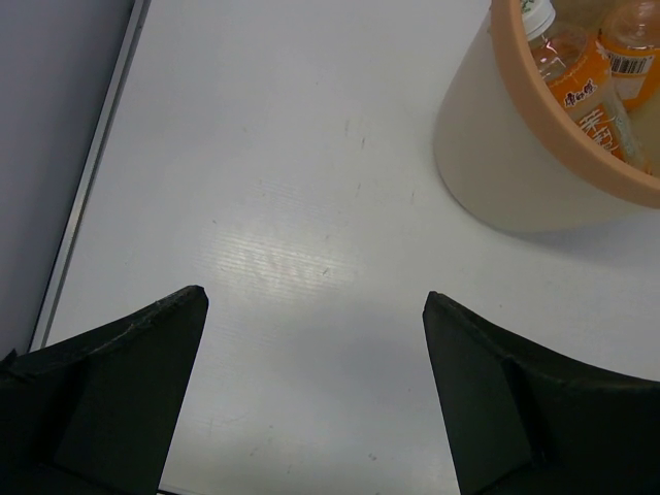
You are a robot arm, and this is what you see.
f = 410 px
Query: Work out how far point 475,224 is from the camera's viewpoint. A rough figure will do.
Result: 47 centimetres.
Query: Nearer to camera: point 399,421, or the orange bottles @ 572,77?
Result: The orange bottles @ 572,77.
Query: How far into the scene is point 537,360, counting from the camera? A rough figure will do.
Result: 8 centimetres.
